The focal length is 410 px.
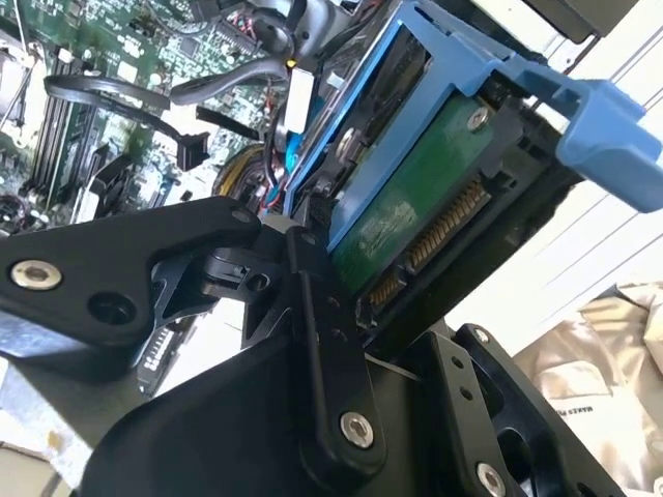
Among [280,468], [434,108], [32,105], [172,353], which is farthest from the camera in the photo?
[172,353]

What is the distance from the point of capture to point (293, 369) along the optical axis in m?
0.077

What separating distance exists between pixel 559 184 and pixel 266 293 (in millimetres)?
72

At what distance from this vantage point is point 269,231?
11.3 centimetres

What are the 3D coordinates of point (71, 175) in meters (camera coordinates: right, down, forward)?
(-0.232, -0.065, 0.366)

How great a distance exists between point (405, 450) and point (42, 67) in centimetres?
39.6

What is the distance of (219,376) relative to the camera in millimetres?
69

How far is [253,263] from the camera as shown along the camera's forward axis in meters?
0.102

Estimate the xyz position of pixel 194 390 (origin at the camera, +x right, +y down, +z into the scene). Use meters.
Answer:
(-0.021, 0.023, 0.065)

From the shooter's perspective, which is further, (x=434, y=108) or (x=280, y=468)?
(x=434, y=108)

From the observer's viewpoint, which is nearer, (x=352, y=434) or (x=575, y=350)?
(x=352, y=434)

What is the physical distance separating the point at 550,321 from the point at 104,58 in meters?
0.517

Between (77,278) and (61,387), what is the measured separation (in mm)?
17

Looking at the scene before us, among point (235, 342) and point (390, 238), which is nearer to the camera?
point (390, 238)

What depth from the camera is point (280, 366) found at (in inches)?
3.06

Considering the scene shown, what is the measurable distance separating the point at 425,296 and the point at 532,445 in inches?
1.59

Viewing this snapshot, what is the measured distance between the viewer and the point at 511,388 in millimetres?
101

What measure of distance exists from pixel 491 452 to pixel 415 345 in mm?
34

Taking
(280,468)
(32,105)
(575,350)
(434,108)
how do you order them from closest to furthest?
(280,468) < (434,108) < (32,105) < (575,350)

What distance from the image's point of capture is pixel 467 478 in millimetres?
66

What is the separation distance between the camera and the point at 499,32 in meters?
0.169

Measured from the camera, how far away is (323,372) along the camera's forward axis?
0.231 feet

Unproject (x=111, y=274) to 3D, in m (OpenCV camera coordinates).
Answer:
(-0.037, 0.005, 0.069)
